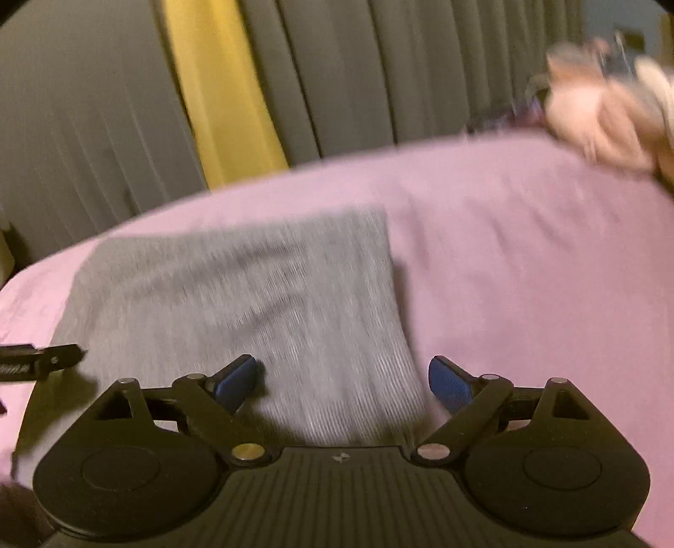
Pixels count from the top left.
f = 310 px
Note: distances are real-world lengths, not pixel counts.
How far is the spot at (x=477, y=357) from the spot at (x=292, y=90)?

1085 mm

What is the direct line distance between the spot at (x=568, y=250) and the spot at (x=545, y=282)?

64 mm

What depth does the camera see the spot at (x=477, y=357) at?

207 mm

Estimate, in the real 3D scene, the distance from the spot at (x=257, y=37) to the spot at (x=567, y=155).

1000 mm

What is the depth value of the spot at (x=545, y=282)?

239 mm

